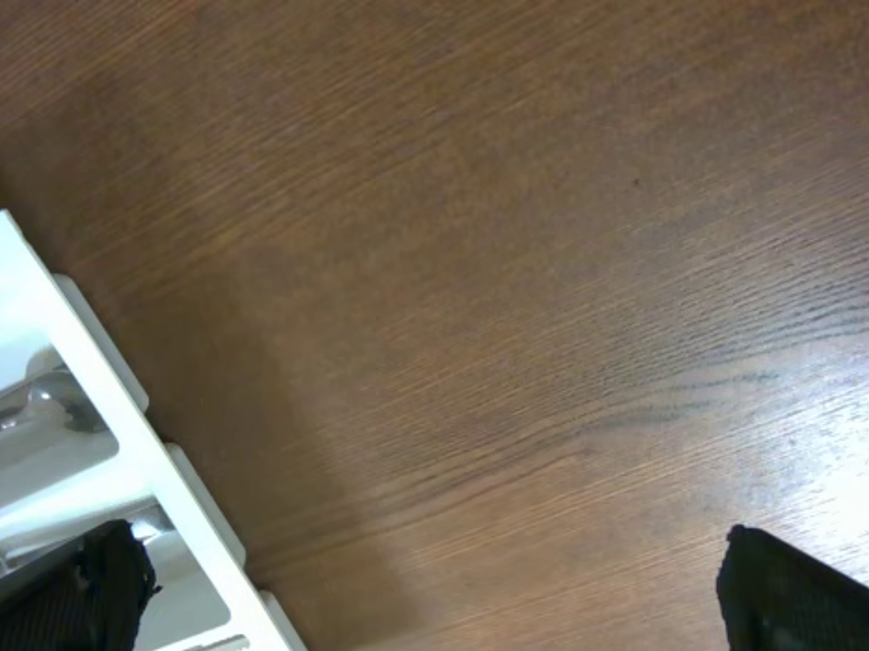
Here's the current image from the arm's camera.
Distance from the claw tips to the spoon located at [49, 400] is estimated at 33 cm.
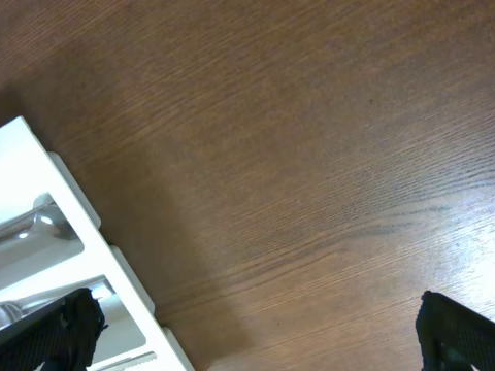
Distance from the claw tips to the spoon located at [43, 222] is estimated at 33 cm.
